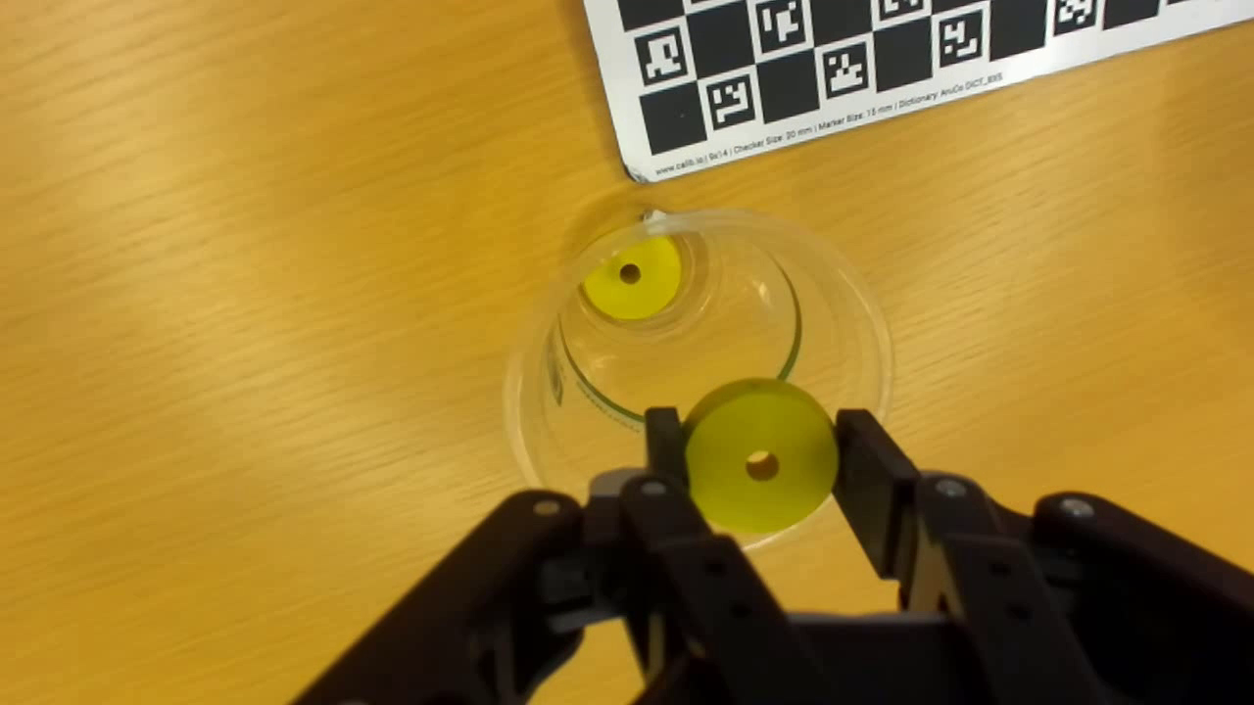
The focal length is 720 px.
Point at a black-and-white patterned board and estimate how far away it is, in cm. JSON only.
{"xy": [742, 76], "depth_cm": 23.8}
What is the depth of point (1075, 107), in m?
0.263
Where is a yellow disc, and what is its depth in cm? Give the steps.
Pixel: (764, 458)
Edge pixels: (751, 379), (773, 531)
Apparent size = √((773 − 751)² + (531 − 379)²) = 154 px
True size ≈ 3.7 cm
Depth = focal length × true size ÷ apparent size = 720 × 3.7 ÷ 154 = 17.3 cm
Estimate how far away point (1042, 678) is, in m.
0.075
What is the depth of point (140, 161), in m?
0.234
